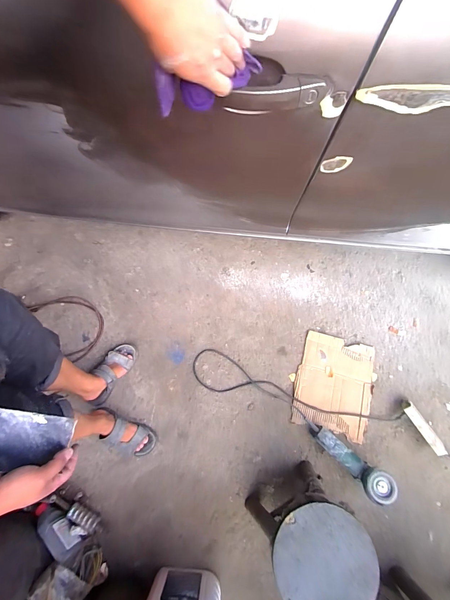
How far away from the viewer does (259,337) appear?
1137mm

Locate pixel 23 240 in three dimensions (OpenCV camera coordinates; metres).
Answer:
(-0.960, -0.282, 1.302)

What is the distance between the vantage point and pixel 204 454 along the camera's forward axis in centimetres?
99.6

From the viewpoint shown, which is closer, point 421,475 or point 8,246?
point 421,475

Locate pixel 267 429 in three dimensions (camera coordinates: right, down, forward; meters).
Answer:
(0.154, 0.479, 1.013)

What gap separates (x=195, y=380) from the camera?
107.2 centimetres

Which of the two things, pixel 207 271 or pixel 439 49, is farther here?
pixel 207 271

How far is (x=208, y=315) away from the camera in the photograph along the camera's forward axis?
1169 mm

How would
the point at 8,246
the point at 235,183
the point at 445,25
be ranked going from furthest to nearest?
the point at 8,246, the point at 235,183, the point at 445,25

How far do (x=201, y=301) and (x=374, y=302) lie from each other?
731 mm

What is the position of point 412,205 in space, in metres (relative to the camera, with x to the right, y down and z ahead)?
(0.513, -0.257, 0.784)

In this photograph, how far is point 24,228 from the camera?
1.325 m

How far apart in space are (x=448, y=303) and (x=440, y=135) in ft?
3.172

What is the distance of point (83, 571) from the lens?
840 millimetres

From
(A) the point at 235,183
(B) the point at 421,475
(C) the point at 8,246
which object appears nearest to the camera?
(A) the point at 235,183

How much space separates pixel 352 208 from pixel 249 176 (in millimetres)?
319

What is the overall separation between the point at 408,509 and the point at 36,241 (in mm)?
1839

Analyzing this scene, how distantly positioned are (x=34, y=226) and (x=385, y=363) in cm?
168.7

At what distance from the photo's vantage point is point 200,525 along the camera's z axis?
92.6 cm

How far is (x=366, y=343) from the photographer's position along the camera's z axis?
113.3 cm

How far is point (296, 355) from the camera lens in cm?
110.9

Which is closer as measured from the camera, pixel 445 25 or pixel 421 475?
pixel 445 25

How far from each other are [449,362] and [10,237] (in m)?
1.987
